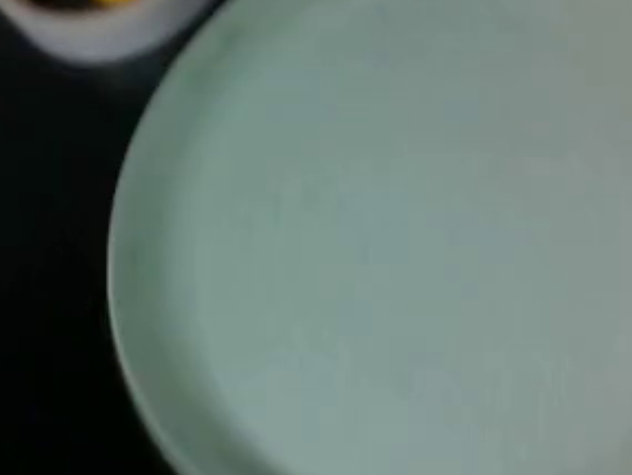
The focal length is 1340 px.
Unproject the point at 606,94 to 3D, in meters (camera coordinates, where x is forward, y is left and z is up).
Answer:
(0.391, -0.080, 0.040)

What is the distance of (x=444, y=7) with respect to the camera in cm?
41.9

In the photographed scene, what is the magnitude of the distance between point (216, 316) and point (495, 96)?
104 mm

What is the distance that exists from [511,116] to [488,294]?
0.054 metres

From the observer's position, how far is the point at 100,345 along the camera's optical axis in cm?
40.9

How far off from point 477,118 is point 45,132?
0.144 m

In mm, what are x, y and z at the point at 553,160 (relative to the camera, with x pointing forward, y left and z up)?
(390, -66, 21)

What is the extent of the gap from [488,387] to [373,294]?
44mm

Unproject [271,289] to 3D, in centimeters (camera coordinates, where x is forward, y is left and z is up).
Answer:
(40.1, 1.3, -1.5)

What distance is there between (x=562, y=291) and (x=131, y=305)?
0.408ft

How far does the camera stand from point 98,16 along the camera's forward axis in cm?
42.9

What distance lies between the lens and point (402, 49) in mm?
418

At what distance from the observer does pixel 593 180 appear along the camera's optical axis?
1.262 ft

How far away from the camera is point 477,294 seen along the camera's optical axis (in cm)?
38.2

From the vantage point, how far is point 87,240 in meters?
0.425

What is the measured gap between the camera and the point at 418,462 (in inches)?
14.41

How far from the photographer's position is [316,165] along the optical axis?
415 mm

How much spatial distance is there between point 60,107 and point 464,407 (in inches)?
6.81
